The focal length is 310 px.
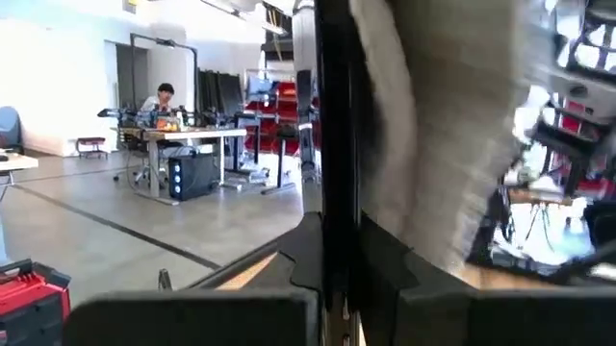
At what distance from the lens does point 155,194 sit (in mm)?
3583

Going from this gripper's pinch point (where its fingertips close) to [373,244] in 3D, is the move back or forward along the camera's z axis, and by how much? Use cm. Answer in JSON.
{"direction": "back", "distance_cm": 3.0}

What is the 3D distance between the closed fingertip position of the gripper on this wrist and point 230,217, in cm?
307.0

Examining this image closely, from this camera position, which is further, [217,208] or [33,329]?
[217,208]

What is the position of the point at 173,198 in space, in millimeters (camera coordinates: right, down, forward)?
(-1539, 247, 3504)

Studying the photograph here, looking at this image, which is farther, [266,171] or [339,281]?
[266,171]

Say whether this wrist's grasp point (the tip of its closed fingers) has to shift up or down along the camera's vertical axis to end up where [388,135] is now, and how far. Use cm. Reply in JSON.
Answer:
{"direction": "up", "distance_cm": 3.2}

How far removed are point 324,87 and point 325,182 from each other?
2.5 cm

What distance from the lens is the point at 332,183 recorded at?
8.5 cm

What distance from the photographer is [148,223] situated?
2.859 metres

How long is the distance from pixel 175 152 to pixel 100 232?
1.170 metres

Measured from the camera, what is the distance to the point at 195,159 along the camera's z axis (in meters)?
3.563

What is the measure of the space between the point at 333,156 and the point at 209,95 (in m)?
3.953

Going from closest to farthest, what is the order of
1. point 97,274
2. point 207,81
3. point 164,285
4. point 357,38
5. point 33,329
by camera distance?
point 357,38
point 164,285
point 33,329
point 97,274
point 207,81

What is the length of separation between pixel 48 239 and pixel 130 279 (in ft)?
3.605

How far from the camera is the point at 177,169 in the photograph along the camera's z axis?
3.428 m

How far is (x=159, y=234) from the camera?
8.638ft

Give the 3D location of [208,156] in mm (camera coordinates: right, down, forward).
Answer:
(-1207, -242, 3692)

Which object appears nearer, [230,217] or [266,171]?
[230,217]

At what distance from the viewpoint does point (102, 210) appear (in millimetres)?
3138

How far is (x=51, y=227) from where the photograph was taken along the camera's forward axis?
2.743m

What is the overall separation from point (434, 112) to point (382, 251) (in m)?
0.054

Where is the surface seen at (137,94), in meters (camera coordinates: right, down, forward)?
(-2.531, -1.200, 4.525)

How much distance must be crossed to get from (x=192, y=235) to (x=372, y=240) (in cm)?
277.8

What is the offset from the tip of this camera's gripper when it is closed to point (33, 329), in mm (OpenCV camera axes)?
(-1092, 578, 1098)

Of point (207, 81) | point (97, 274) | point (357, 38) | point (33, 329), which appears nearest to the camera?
point (357, 38)

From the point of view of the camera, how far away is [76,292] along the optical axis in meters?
1.818
